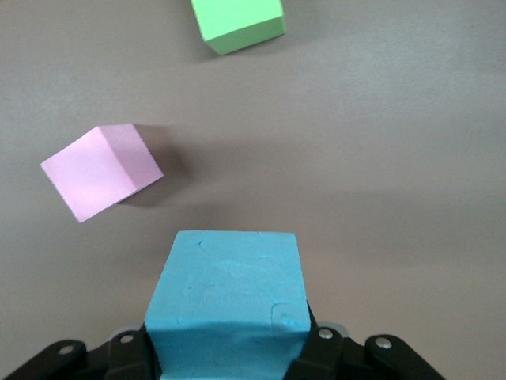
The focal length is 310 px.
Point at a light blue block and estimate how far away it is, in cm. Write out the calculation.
Pixel: (227, 316)
Endpoints: (149, 305), (307, 305)
Span in the image = 307 - 149 = 158 px
Actual span ~ 6.0 cm
Depth = focal length * actual span / span in the image = 310 * 6.0 / 158 = 11.8 cm
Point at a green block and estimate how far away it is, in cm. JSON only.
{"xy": [232, 25], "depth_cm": 21.4}
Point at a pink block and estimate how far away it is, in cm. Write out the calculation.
Pixel: (107, 165)
Endpoints: (60, 192), (143, 143)
Span in the image = sqrt((143 - 60)**2 + (192 - 143)**2) = 96 px
Actual span ~ 8.1 cm
Depth = focal length * actual span / span in the image = 310 * 8.1 / 96 = 26.2 cm
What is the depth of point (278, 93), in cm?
27.5
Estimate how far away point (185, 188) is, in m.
0.305
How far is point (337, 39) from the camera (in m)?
0.260
